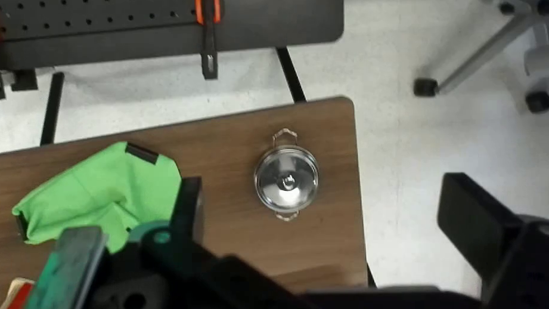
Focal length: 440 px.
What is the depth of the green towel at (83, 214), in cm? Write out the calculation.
Physical span ≈ 25.3 cm
Edge pixels: (32, 243), (175, 164)
Span in pixels = sqrt((175 - 32)^2 + (243 - 164)^2) = 163 px
Distance = focal length * physical span / span in pixels = 440 * 25.3 / 163 = 68.3 cm
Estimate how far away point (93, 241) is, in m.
0.111
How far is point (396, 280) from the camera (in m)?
1.560
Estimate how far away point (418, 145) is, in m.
1.435
